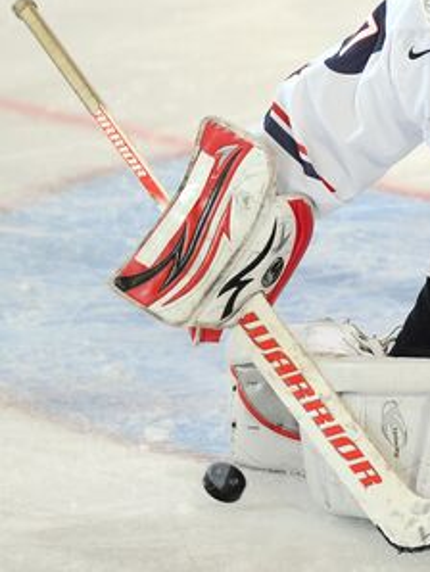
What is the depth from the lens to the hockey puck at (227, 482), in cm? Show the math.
Opposite edges: (202, 482), (246, 482)
Real size across the view ~ 7.8 cm
Apparent size = 246 - 202 = 44 px
Focal length ~ 11920 px
Depth = focal length * real size / apparent size = 11920 * 7.8 / 44 = 2113.1 cm
